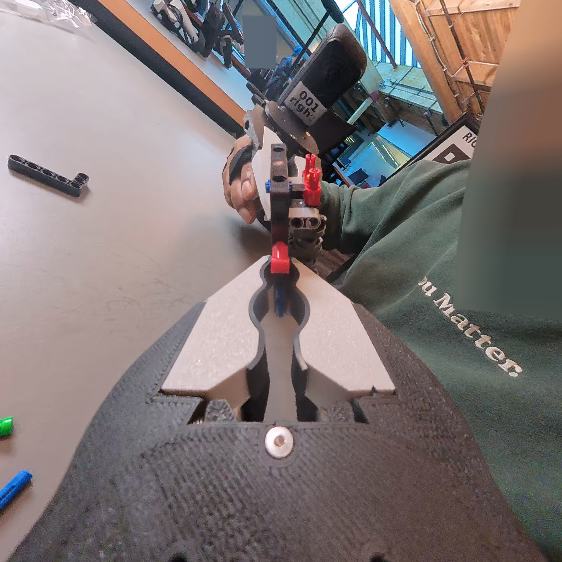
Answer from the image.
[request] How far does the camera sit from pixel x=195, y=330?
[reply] I'd say 8.3 centimeters.
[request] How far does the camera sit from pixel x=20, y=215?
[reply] I'd say 14.7 centimeters.
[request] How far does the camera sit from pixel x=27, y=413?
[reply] I'd say 10.0 centimeters.
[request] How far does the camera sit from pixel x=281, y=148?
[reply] I'd say 12.2 centimeters.
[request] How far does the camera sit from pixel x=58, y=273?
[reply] I'd say 14.1 centimeters.
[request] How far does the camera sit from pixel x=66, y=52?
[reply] I'd say 30.8 centimeters.
